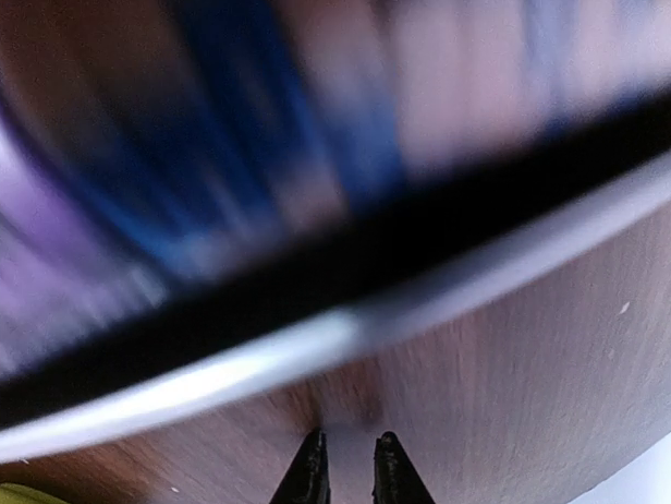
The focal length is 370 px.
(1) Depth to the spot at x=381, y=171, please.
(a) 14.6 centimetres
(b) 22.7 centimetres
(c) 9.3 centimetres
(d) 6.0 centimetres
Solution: (d)
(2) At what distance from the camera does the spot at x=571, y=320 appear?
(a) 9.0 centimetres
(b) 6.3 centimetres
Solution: (a)
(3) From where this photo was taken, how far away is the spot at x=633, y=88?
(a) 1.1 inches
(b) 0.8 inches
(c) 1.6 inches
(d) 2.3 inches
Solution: (d)
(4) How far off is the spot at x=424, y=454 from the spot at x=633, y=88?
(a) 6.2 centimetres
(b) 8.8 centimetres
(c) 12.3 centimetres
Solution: (c)
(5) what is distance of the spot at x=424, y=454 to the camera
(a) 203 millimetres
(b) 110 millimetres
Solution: (b)
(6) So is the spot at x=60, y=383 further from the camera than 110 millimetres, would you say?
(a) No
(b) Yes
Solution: (a)
